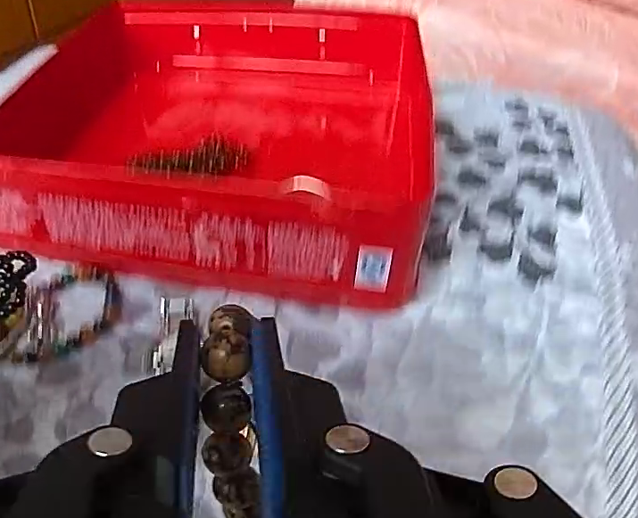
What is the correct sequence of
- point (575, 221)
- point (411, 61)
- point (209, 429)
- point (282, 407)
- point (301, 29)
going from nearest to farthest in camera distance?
point (282, 407)
point (209, 429)
point (575, 221)
point (411, 61)
point (301, 29)

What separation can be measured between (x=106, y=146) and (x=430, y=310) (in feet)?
0.809

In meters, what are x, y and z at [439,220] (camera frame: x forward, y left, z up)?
(0.316, -0.071, 0.021)

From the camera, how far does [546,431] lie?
0.725 ft

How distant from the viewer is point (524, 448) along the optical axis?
0.215m

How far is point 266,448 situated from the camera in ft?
0.280

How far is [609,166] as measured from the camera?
360mm

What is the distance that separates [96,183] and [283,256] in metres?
0.091

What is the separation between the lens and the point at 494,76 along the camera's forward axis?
2.318 feet

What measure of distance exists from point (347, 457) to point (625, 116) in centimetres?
73.1

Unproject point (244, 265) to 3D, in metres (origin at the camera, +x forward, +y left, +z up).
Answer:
(0.256, 0.035, -0.003)

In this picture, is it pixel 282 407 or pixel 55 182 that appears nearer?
pixel 282 407

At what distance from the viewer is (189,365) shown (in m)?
0.106

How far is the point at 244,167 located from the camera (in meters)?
0.344

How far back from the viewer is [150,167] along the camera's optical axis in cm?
32.0

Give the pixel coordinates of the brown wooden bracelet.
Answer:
[230,417]

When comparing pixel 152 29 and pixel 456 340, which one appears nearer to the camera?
pixel 456 340

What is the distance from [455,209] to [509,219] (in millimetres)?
34
